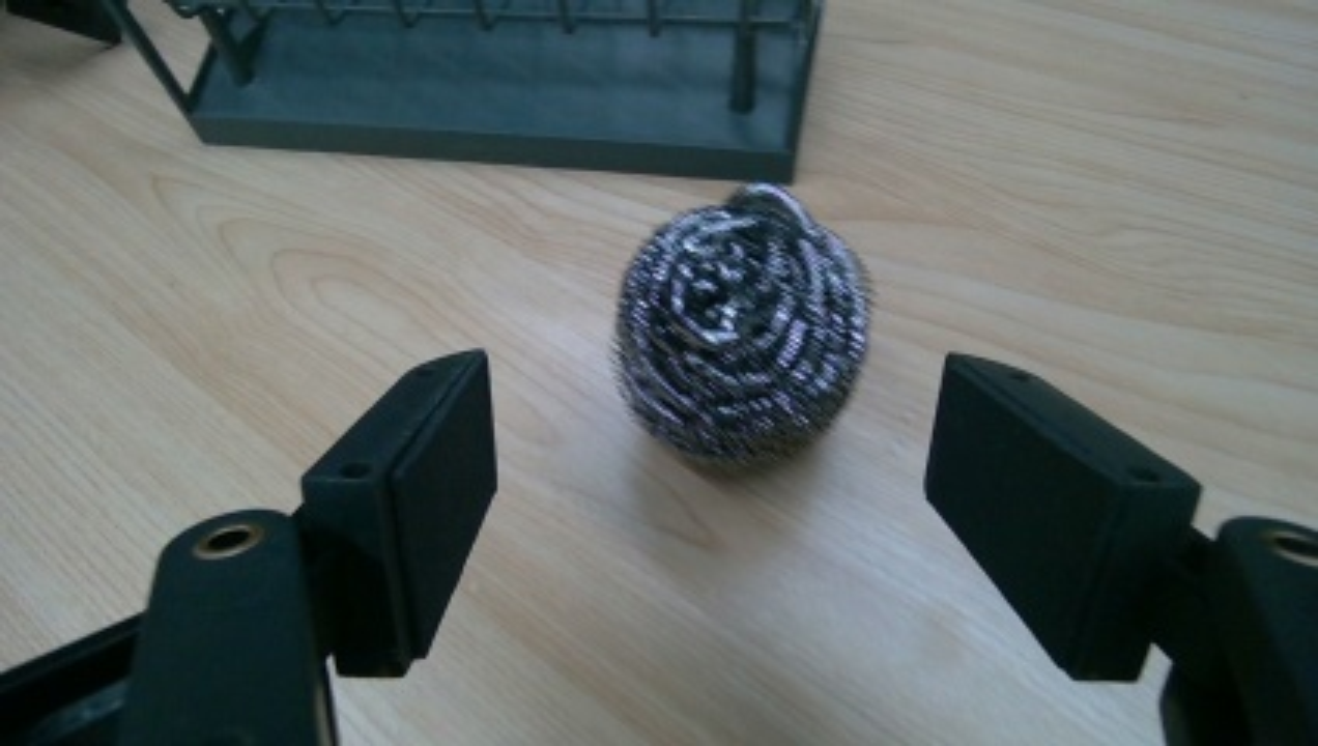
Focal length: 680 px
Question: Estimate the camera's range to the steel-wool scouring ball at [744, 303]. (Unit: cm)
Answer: 13.1

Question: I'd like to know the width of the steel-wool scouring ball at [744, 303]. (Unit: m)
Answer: 0.055

